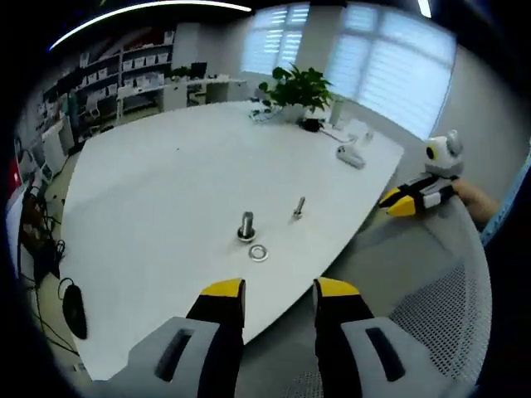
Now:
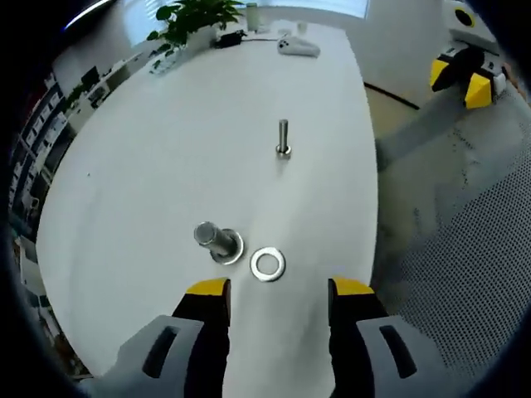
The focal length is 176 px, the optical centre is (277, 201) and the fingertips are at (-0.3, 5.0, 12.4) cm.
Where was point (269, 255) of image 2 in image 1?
[262, 250]
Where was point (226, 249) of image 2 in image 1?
[246, 233]
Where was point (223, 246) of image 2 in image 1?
[247, 230]
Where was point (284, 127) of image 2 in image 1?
[302, 201]
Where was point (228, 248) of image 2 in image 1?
[249, 231]
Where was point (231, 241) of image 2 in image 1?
[251, 230]
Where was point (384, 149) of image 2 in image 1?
[356, 243]
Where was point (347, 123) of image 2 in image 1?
[343, 218]
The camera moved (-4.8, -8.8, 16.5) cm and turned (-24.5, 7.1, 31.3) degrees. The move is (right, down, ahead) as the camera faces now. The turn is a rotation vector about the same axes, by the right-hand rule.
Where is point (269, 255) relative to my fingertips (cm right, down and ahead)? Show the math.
Match in image 1: (262, 250)
Lens distortion: small
With the camera's turn undone = (262, 250) rotated by (24.5, -7.1, -31.3) degrees = (249, 184)
Disparity in y = 184 - 255 = -71 px
Pixels from centre = 184 - 201 = -17 px
Depth = (focal length × move down - pixels from centre × move ahead) / disparity = (176 × (-8.8) - (-17) × 16.5) / (-71) = (-1548.8 - (-280.5)) / (-71) = -1268.3 / (-71) = 17.9 cm
Right of the camera ≈ -0.8 cm
Down from the camera ≈ 5.7 cm
Offset = (right, down, depth) - fingertips = (-0.8, 5.7, 17.9) - (-0.3, 5.0, 12.4) = (-0.5, 0.7, 5.5) cm
Between the fingers? no
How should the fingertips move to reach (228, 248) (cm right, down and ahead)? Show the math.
Match in image 1: (249, 231)
Lens distortion: small
With the camera's turn undone = (249, 231) rotated by (24.5, -7.1, -31.3) degrees = (227, 175)
Disparity in y = 175 - 248 = -73 px
Pixels from centre = 175 - 201 = -26 px
Depth = (focal length × move down - pixels from centre × move ahead) / disparity = (176 × (-8.8) - (-26) × 16.5) / (-73) = (-1548.8 - (-429)) / (-73) = -1119.8 / (-73) = 15.3 cm
Right of the camera ≈ -4.5 cm
Down from the camera ≈ 4.2 cm
Offset = (right, down, depth) - fingertips = (-4.5, 4.2, 15.3) - (-0.3, 5.0, 12.4) = (-4.2, -0.8, 2.9) cm
Between the fingers? no
